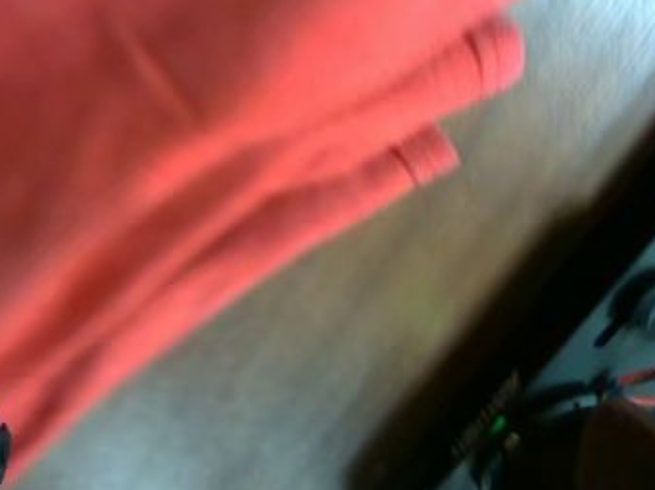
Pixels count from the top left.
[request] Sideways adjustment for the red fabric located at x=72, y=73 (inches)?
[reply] left 2.4 inches
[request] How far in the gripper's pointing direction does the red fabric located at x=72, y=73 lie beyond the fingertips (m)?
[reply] approx. 0.096 meters
